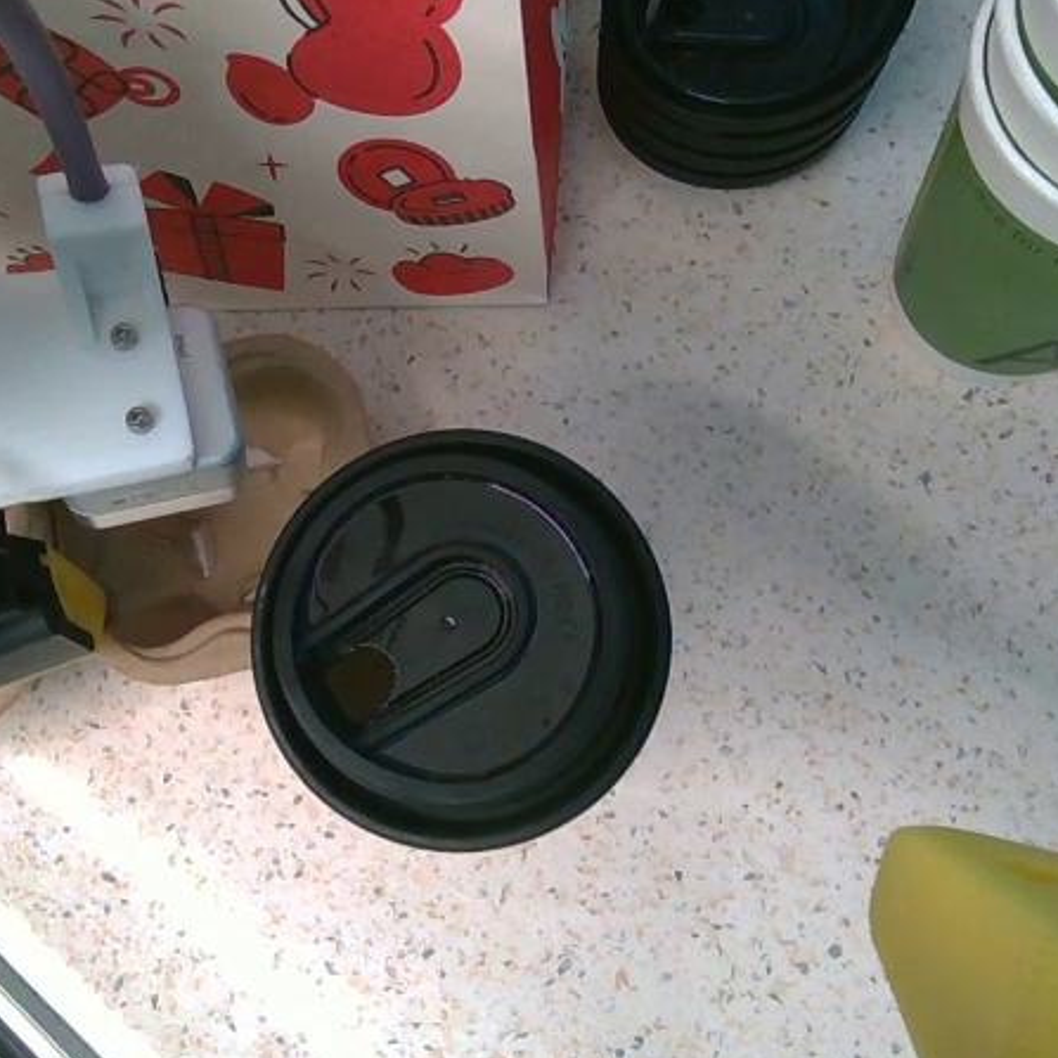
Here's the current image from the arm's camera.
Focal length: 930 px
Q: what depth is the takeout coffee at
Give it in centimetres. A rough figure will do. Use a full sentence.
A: By my estimate, the takeout coffee is 19cm from the camera.
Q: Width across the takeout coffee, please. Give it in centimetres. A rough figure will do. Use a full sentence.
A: To grasp the takeout coffee, the gripper must open about 8cm.
